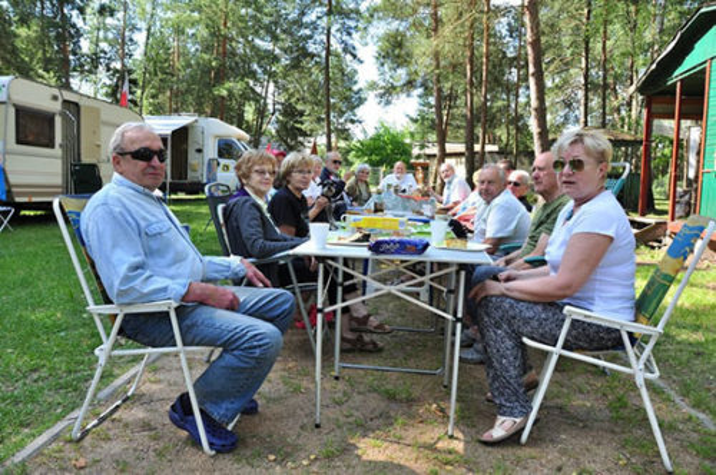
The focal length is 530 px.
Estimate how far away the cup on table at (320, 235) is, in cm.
226.8
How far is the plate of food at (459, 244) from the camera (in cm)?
245.1
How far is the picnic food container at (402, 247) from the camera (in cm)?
213.3
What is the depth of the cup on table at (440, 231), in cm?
239.3
